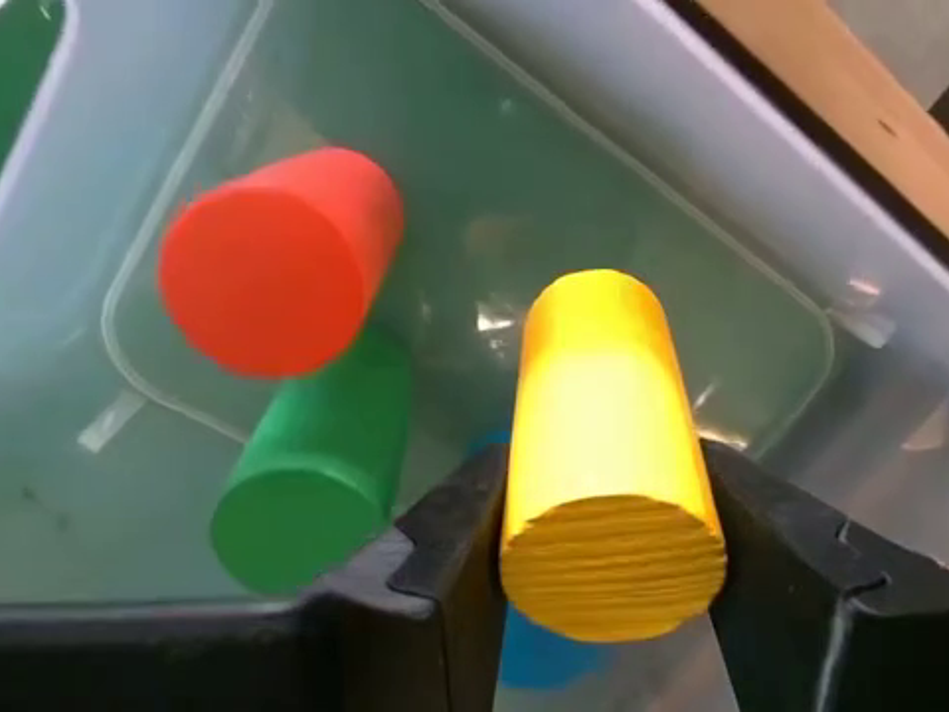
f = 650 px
Q: How much is the width of the yellow cylinder at pixel 605,459?
A: Probably around 1.1 inches.
Q: So which is further, the yellow cylinder at pixel 605,459 or the green cylinder at pixel 313,465?
A: That would be the green cylinder.
Q: Guess how far the red cylinder at pixel 277,258 is from the lens.
A: About 3.8 inches.
Q: How much distance lies between the yellow cylinder at pixel 605,459 and the red cylinder at pixel 277,258, point to point?
A: ~2.2 inches
